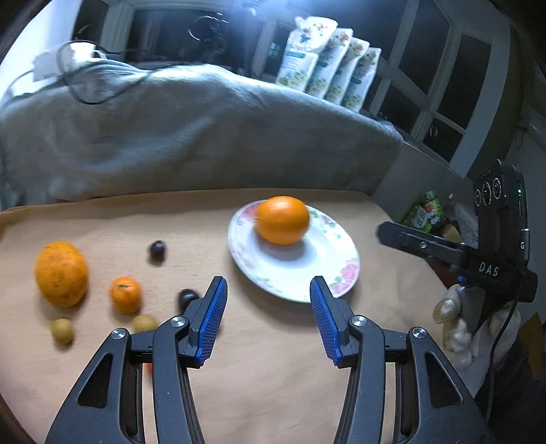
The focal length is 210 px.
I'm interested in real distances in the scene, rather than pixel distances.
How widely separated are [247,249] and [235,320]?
0.090 m

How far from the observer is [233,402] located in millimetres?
136

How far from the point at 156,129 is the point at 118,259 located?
6.63 inches

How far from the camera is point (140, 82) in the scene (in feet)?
0.572

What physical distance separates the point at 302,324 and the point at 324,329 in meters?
0.144

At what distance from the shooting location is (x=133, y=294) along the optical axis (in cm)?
16.3

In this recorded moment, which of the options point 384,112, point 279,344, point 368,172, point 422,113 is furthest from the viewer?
point 422,113

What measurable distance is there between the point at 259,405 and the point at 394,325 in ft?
0.696

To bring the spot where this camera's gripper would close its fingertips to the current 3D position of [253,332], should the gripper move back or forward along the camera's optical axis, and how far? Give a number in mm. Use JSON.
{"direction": "forward", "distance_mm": 65}

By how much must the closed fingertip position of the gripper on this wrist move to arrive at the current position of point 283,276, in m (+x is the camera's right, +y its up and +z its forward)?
(0.018, -0.026, 0.123)

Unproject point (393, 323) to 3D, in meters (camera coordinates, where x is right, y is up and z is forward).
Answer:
(0.178, -0.137, 0.238)

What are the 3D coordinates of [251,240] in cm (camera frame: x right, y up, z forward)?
(-2.3, -1.8, 27.4)

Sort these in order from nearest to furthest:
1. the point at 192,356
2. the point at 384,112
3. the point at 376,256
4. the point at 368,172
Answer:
1. the point at 192,356
2. the point at 376,256
3. the point at 368,172
4. the point at 384,112

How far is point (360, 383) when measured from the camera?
1.78 inches

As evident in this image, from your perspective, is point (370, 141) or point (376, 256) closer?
point (376, 256)

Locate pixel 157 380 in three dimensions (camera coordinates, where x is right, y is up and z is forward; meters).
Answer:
(-0.034, -0.047, 0.044)

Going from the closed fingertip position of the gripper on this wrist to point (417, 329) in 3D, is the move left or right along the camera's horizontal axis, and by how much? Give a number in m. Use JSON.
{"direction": "right", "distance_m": 0.062}

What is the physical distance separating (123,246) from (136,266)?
3.8 centimetres

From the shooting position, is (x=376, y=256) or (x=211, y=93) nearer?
(x=211, y=93)

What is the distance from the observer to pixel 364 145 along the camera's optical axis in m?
0.380

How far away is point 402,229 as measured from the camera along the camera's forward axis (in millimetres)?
133

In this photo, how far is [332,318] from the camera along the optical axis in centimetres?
8.1

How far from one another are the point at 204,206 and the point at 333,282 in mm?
213

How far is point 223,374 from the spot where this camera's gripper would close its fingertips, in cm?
11.2

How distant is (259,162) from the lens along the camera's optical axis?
0.319m

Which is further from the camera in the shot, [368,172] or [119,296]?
[368,172]

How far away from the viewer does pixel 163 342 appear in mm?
61
